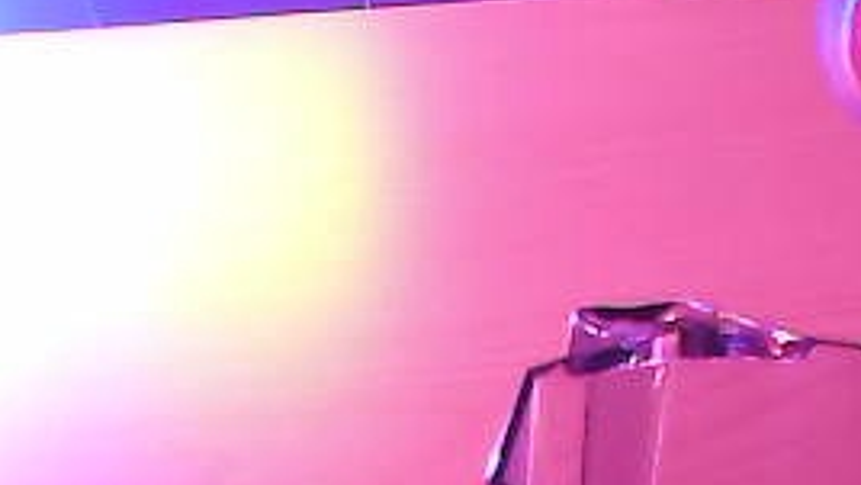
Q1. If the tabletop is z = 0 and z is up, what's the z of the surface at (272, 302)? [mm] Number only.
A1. 0

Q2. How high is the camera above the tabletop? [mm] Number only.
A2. 224

